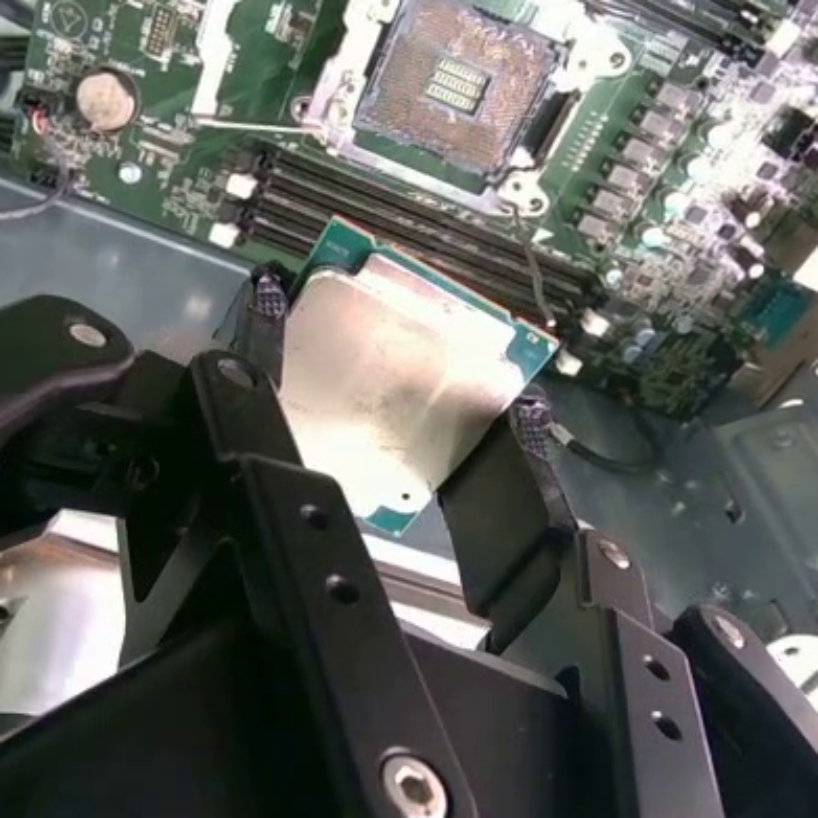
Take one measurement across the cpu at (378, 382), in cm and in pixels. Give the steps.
True size: about 4.2 cm
Edge pixels: (285, 326), (479, 443)
Size in pixels = sqrt((479 - 285)^2 + (443 - 326)^2) = 227 px
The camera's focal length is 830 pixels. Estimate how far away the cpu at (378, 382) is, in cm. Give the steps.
Distance from the camera = focal length * true size / size in pixels = 830 * 4.2 / 227 = 15.4 cm
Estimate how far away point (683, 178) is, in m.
0.306
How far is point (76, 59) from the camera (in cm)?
28.8
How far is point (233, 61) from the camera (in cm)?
28.7
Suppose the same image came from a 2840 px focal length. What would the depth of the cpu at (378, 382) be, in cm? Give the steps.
Distance from the camera = focal length * true size / size in pixels = 2840 * 4.2 / 227 = 52.5 cm
